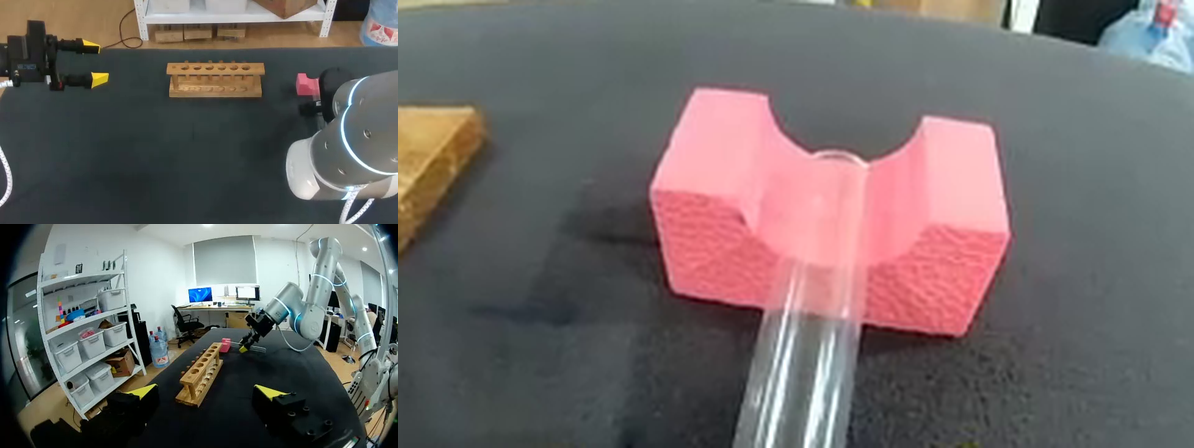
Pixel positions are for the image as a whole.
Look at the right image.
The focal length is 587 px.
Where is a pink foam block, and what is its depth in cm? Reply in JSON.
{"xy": [723, 231], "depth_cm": 13.4}
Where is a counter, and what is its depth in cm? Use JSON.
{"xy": [1178, 330], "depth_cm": 15.2}
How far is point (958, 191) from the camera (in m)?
0.128
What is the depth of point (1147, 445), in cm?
12.6
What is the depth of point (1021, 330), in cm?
15.2
